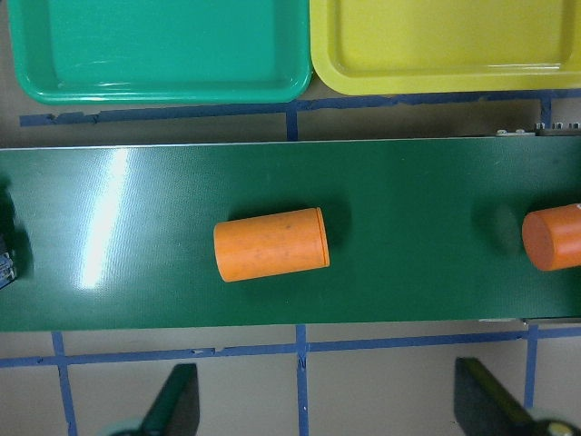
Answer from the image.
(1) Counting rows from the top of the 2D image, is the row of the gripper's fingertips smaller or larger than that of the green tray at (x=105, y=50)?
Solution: larger
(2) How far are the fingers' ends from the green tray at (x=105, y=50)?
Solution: 13.7 inches
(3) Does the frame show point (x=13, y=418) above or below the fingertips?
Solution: below
